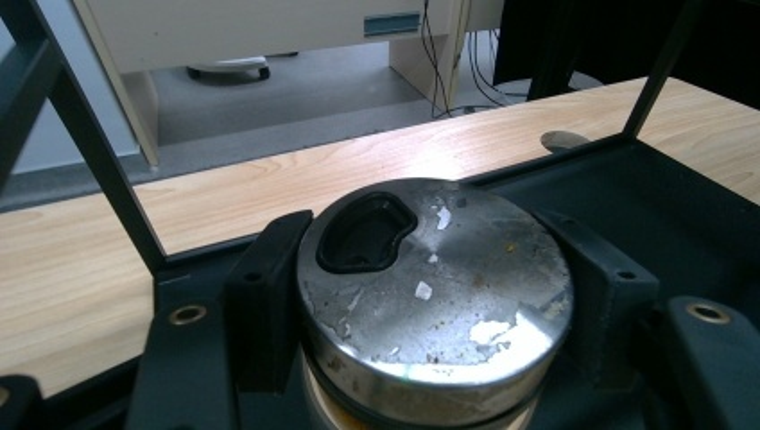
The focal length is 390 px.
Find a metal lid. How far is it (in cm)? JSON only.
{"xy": [434, 276], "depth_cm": 7.6}
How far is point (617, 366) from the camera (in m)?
0.074
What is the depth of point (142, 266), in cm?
28.1
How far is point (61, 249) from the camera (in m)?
0.290
